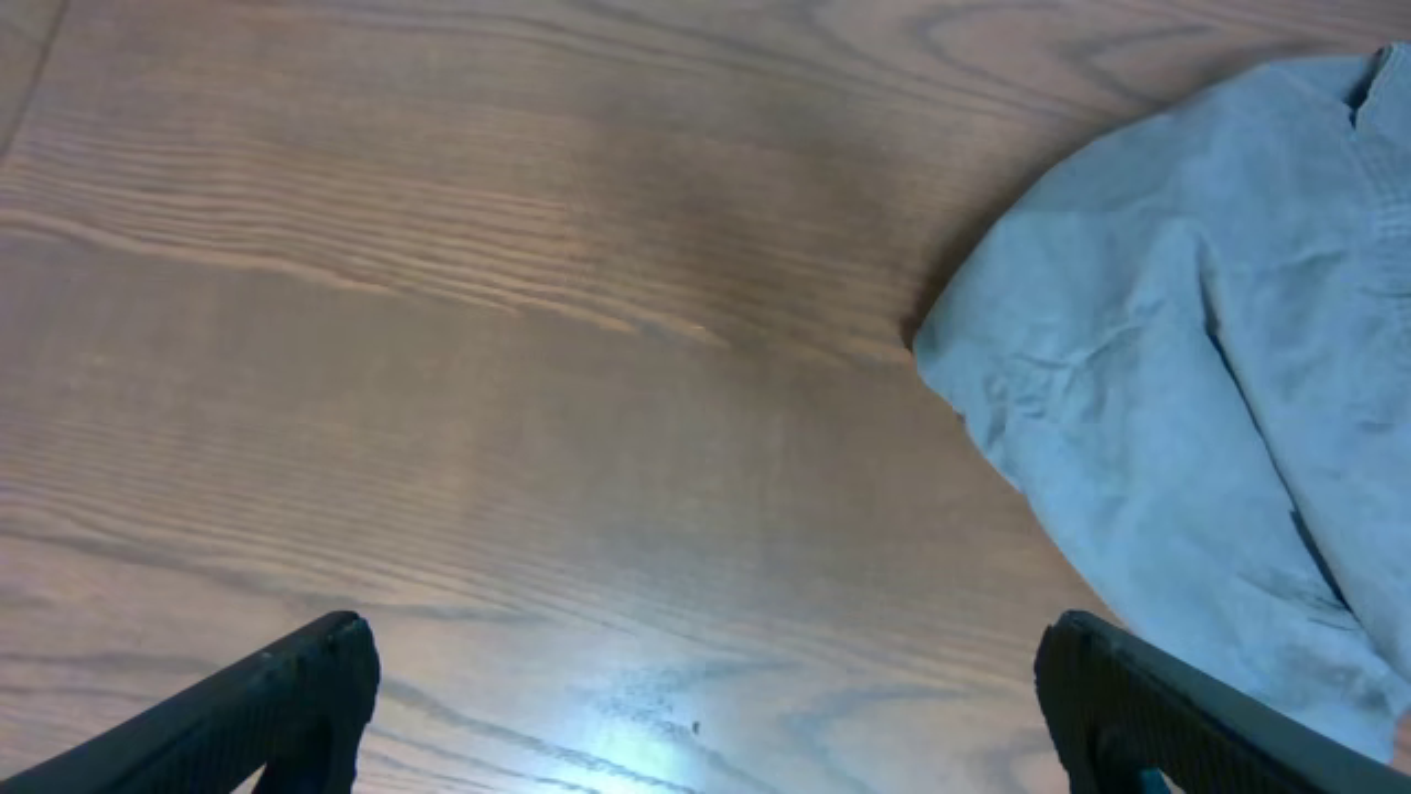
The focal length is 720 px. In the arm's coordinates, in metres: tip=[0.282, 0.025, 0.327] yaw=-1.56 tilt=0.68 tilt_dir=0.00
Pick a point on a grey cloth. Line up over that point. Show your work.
Grey cloth: pixel (1162, 342)
Where the gripper would land: (703, 583)
Error right in the image ≈ 0.253 m
Error up in the image ≈ 0.132 m
Image right, in the arm's axes = (cos(yaw), sin(yaw)) = (cos(-1.56), sin(-1.56)) = (0.011, -1.000)
Image up, in the arm's axes = (-sin(yaw), cos(yaw)) = (1.000, 0.011)
Move = error right × image right + error up × image up = 0.253 × (0.011, -1.000) + 0.132 × (1.000, 0.011) = (0.135, -0.252) m
New position = tip + move = (0.282, 0.025) + (0.135, -0.252) = (0.417, -0.227) m
Distance to move = √(0.135² + (-0.252)²) = 0.286 m
Lined up to begin with (within 0.02 m)? 0.286 ≥ 0.02, so no
